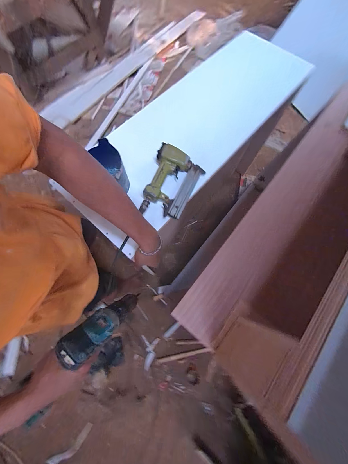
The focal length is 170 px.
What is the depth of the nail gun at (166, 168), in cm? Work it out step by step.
Edge pixels: (181, 150), (143, 214)
Real span ~ 24.4 cm
Apparent span = sqrt((181 - 143)**2 + (214 - 150)**2) = 74 px
Depth = focal length * real span / apparent span = 170 * 24.4 / 74 = 56.1 cm
